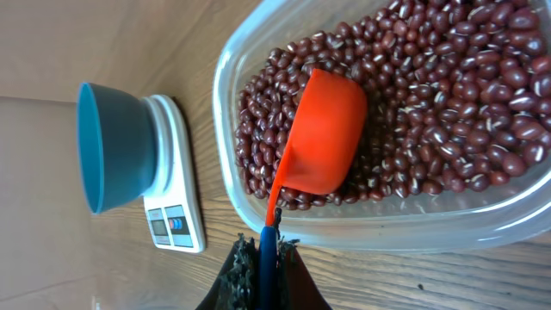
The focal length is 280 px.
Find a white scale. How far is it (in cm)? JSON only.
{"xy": [170, 205], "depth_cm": 36.8}
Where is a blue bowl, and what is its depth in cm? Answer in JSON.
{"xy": [115, 136], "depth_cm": 29.9}
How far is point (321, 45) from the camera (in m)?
0.147
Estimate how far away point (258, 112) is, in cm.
15.8
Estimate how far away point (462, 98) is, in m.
0.114
